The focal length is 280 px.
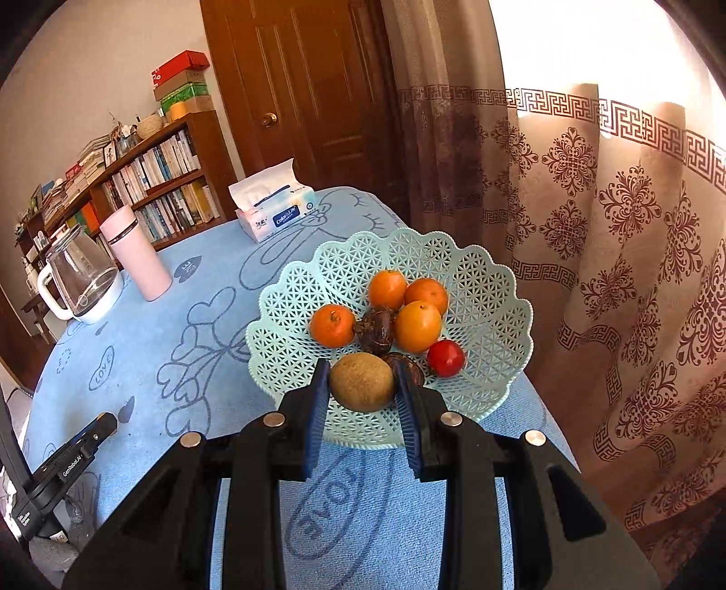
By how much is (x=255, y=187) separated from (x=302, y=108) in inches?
34.74

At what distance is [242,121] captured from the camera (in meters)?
1.02

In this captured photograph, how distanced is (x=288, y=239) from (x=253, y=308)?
0.14 meters

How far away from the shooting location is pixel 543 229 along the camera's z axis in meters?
0.50

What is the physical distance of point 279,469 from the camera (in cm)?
6.3

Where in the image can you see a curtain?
(612, 227)

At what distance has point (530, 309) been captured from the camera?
169mm

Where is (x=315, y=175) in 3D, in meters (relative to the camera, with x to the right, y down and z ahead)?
(-0.208, -0.575, 1.214)

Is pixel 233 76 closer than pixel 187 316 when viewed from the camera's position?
No

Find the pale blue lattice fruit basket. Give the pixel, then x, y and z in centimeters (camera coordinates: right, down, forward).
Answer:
(495,272), at (11.6, -2.1, 21.8)

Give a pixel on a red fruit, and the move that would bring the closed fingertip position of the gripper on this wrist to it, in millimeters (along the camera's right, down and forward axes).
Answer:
(445,358), offset (61, 8, 63)

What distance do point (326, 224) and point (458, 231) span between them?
0.65 metres

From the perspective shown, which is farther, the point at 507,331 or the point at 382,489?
the point at 507,331

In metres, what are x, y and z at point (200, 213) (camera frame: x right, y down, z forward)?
(-0.756, -0.401, 1.127)

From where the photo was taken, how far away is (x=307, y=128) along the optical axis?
3.518 feet

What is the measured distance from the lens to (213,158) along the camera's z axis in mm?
998

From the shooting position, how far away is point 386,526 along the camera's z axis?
12.6 centimetres

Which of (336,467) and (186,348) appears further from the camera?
(186,348)

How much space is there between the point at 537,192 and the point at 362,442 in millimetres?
569

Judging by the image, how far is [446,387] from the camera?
19.3 cm
